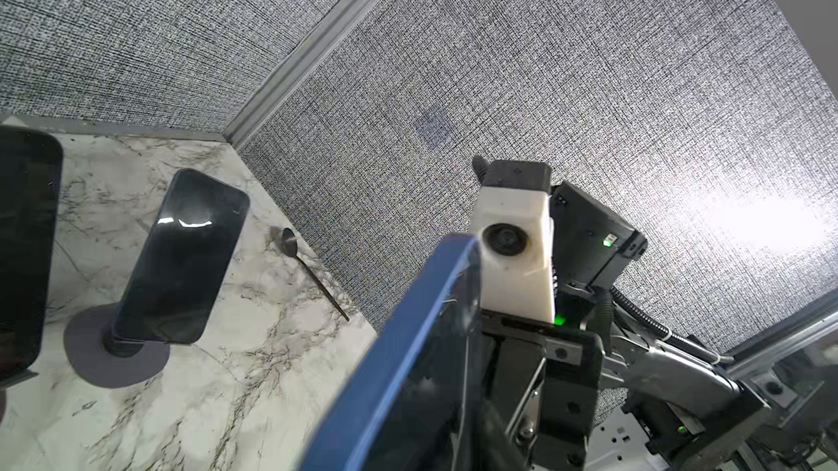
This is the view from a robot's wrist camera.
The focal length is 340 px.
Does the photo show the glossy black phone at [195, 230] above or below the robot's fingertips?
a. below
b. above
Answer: b
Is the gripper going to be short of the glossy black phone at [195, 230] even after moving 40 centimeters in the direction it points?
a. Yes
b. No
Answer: b
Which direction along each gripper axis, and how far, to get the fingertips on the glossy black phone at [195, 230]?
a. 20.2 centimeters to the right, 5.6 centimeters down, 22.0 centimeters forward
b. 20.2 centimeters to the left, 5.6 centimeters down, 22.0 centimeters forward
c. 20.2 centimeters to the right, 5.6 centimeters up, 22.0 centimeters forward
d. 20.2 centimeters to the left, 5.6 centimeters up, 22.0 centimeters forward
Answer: b
